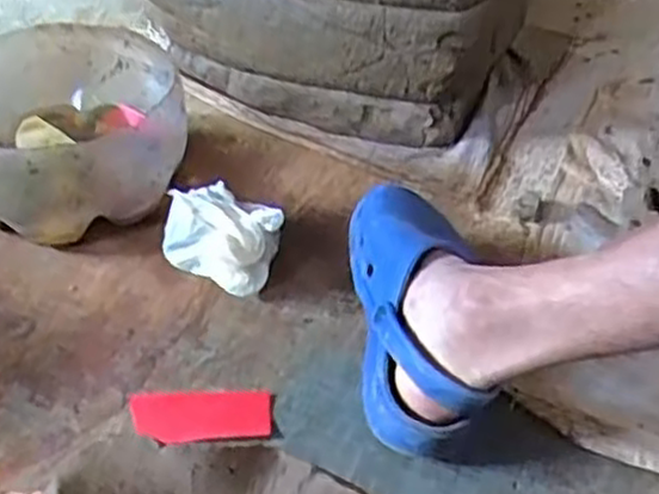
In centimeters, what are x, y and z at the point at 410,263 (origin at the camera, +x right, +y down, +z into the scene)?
(6.3, 1.3, 66.3)

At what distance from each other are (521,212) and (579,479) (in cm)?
31.5

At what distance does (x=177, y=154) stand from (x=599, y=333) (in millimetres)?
462

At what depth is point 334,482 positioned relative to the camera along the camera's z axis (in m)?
0.430

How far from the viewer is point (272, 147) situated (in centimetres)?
96.0

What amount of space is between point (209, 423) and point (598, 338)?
302 millimetres

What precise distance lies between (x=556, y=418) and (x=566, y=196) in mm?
298

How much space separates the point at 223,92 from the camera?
1010 mm

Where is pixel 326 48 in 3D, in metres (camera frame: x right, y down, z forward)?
(-0.003, -0.215, 0.901)

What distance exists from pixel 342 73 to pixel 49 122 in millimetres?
338

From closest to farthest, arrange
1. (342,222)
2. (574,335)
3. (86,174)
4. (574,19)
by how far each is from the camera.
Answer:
(574,335) → (86,174) → (342,222) → (574,19)

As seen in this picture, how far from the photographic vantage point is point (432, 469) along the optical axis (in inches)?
25.26

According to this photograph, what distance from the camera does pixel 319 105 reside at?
3.177ft

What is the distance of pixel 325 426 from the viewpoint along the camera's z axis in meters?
0.664

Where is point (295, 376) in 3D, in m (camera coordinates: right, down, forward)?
(-0.029, 0.109, 0.702)

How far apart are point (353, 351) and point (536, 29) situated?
0.637 m

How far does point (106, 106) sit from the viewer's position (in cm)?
95.8

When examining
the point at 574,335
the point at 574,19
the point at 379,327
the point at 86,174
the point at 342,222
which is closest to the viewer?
the point at 574,335

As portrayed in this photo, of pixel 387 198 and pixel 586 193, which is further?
pixel 586 193

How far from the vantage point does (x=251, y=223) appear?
2.445 feet

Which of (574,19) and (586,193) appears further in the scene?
(574,19)

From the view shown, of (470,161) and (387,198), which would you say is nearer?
(387,198)

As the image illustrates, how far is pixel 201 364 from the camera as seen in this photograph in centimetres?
71.0
